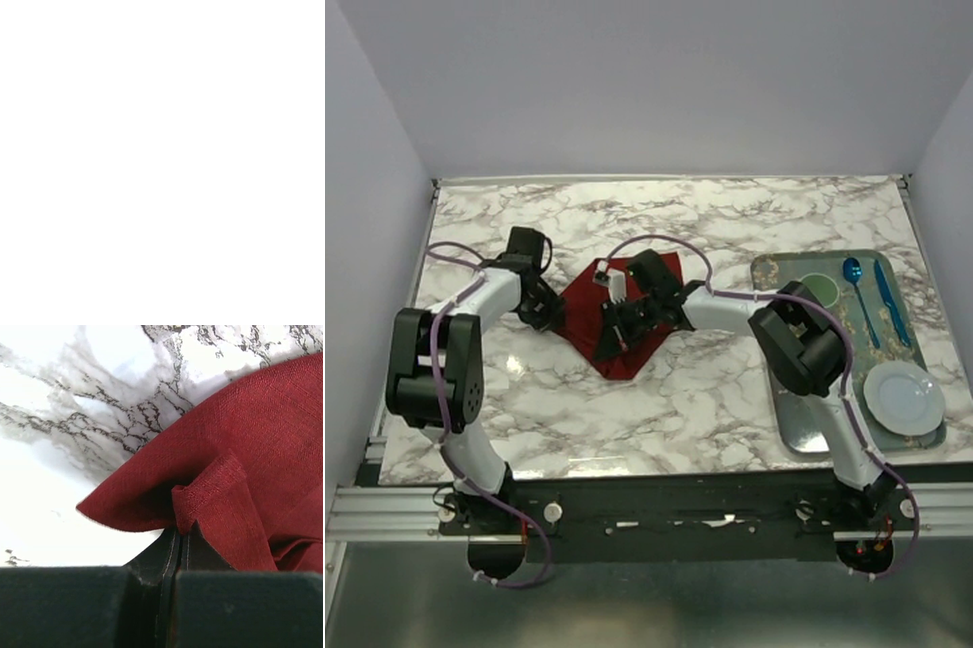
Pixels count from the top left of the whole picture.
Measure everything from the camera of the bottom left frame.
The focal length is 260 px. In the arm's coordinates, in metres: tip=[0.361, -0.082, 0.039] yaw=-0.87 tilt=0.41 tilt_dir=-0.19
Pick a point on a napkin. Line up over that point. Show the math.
Napkin: at (302, 446)
Where the gripper would land: (175, 502)
Error right in the picture ≈ 0.080 m
Error up in the picture ≈ 0.029 m
Picture right, in the arm's axes = (cos(yaw), sin(yaw)) = (cos(-0.87), sin(-0.87)) = (0.645, -0.764)
Picture up, in the arm's axes = (-sin(yaw), cos(yaw)) = (0.764, 0.645)
Move = error right · picture right + error up · picture up = 0.080 · (0.645, -0.764) + 0.029 · (0.764, 0.645) = (0.074, -0.042) m
Goal = tip + move = (0.361, -0.082) + (0.074, -0.042) = (0.435, -0.124) m
Distance to move = √(0.074² + (-0.042)²) = 0.085 m
Lined up to begin with (within 0.02 m)? 0.085 ≥ 0.02, so no
